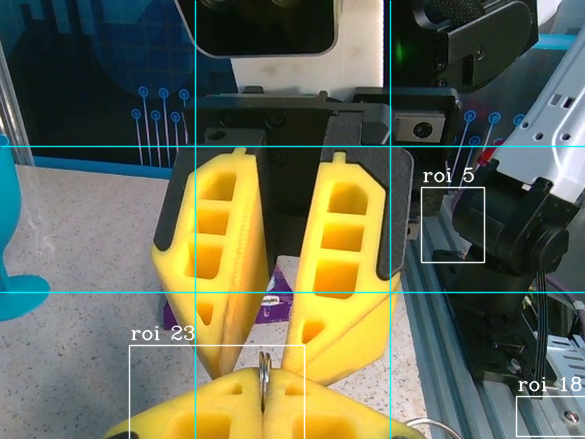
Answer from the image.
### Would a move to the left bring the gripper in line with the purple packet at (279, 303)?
Nope

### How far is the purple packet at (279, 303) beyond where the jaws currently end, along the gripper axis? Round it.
0.27 metres

